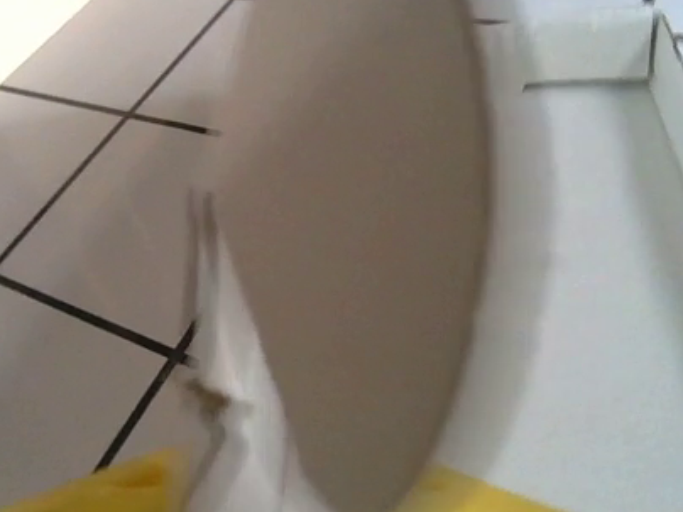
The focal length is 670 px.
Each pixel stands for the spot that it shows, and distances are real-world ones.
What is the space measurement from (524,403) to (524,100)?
0.128 m

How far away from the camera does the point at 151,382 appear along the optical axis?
217 mm

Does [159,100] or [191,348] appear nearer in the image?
[191,348]

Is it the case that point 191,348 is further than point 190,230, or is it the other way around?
point 190,230

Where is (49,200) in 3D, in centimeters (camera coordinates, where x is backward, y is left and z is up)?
(-28.1, 12.8, 2.4)

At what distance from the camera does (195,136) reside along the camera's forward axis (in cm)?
29.1

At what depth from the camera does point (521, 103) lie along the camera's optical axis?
267 mm

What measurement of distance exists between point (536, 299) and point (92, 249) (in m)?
0.166

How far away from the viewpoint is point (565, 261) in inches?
8.70

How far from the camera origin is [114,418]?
0.211 metres

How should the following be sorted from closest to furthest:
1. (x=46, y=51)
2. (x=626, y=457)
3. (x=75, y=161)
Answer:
(x=626, y=457) → (x=75, y=161) → (x=46, y=51)

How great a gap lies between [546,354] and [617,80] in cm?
11.9

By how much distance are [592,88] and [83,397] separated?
22.0 cm

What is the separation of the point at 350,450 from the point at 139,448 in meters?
0.143

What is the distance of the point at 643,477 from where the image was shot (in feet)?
0.583

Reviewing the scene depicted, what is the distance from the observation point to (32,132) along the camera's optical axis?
0.314 meters

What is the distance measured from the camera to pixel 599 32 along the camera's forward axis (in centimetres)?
25.2

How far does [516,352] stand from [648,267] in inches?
1.97

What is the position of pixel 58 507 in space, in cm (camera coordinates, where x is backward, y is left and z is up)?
(-7.0, 3.1, -2.7)

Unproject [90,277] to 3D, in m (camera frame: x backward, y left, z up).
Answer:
(-0.249, 0.097, -0.009)

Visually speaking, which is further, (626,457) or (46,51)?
(46,51)

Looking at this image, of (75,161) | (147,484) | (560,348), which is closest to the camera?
(147,484)

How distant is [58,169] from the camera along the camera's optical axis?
293mm
